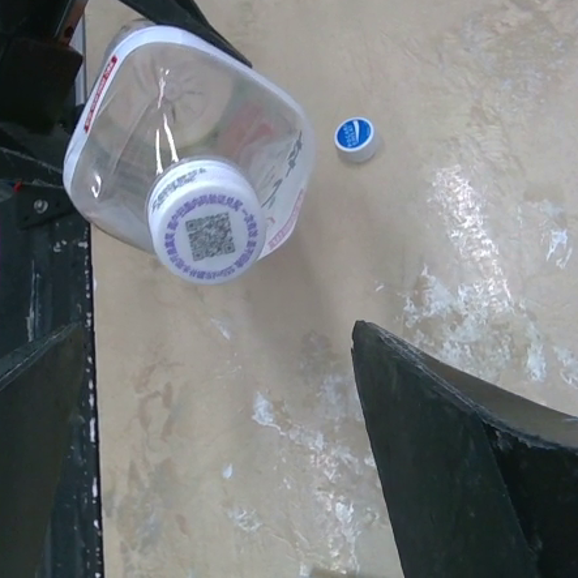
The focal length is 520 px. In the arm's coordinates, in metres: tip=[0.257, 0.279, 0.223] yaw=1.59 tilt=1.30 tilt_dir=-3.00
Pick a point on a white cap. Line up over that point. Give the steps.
White cap: pixel (208, 232)
Going straight down, the gripper lands at: (359, 417)
Error right in the image ~ 0.013 m (measured in the arm's xy plane; from this camera angle, the point appears left of the landing spot)
Error up in the image ~ 0.017 m
Image right, in the arm's axes = (cos(yaw), sin(yaw)) = (cos(1.59), sin(1.59)) = (-0.019, 1.000)
Image up, in the arm's axes = (-sin(yaw), cos(yaw)) = (-1.000, -0.019)
Move = error right * image right + error up * image up = 0.013 * (-0.019, 1.000) + 0.017 * (-1.000, -0.019) = (-0.017, 0.013) m
New position = tip + move = (0.257, 0.279) + (-0.017, 0.013) = (0.240, 0.292) m
Length of the move = sqrt((-0.017)**2 + 0.013**2) = 0.021 m
Lined up to begin with (within 0.02 m)? 0.021 >= 0.02, so no
